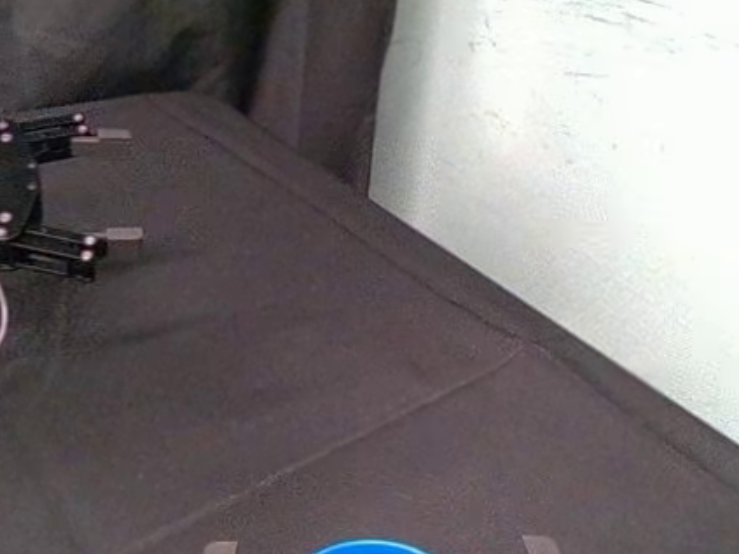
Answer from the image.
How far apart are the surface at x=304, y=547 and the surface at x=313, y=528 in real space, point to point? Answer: about 1.2 centimetres
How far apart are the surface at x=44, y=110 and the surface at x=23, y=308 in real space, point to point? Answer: about 39.2 centimetres
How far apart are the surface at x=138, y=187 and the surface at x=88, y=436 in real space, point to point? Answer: about 31.2 centimetres
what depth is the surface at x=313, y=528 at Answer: about 33.1 centimetres
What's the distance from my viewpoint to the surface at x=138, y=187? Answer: about 62.6 centimetres
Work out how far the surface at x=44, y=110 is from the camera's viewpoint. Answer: about 77.0 centimetres
